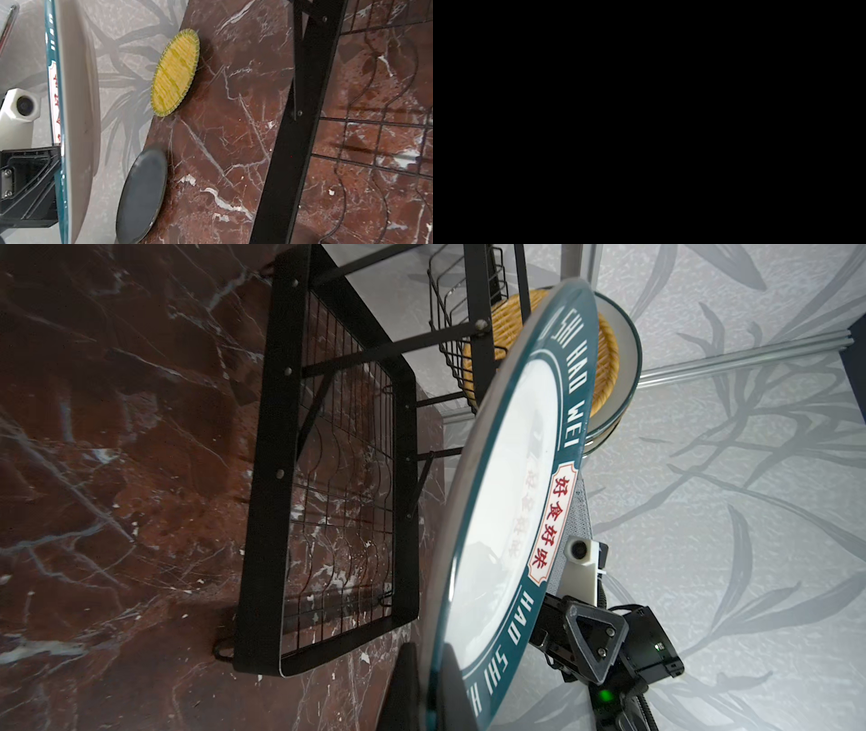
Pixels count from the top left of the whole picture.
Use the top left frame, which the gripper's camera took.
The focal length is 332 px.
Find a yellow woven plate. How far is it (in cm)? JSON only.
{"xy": [176, 71], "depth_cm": 70.9}
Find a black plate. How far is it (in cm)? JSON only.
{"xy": [143, 195], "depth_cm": 66.4}
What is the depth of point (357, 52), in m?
0.367
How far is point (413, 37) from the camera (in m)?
0.321
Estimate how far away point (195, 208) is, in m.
0.527
